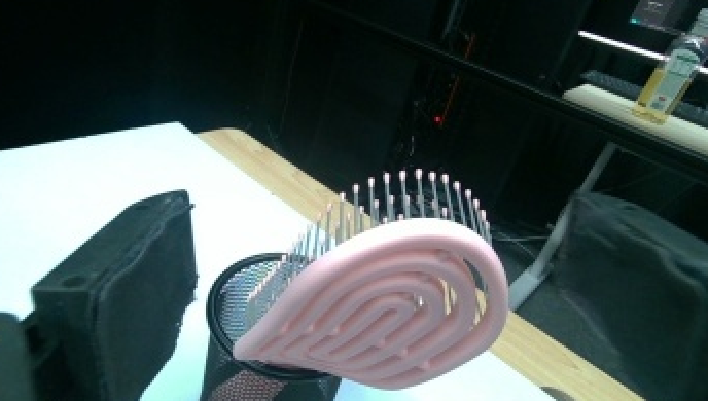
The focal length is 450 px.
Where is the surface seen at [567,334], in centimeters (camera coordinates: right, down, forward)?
(71.5, 44.9, 154.1)

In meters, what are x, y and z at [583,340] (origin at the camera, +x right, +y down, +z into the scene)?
(0.767, 0.468, 1.536)

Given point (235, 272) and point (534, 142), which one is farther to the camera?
point (534, 142)

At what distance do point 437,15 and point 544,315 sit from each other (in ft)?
3.614

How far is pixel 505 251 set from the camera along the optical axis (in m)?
1.848

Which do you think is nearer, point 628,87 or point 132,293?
point 132,293

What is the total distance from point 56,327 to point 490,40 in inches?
70.14

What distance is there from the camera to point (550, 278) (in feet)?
5.807

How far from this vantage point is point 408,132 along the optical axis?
6.073ft

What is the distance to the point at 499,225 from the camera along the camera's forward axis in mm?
1878

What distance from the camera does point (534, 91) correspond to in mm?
975

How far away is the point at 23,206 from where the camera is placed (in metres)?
0.391

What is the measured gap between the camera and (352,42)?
5.276 feet

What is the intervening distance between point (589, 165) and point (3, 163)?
158.3 cm

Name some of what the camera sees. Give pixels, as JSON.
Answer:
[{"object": "pink hairbrush", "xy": [387, 311]}]

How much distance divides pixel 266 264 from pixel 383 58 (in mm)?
1427

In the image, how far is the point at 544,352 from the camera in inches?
17.47

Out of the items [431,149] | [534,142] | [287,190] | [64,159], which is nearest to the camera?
[64,159]
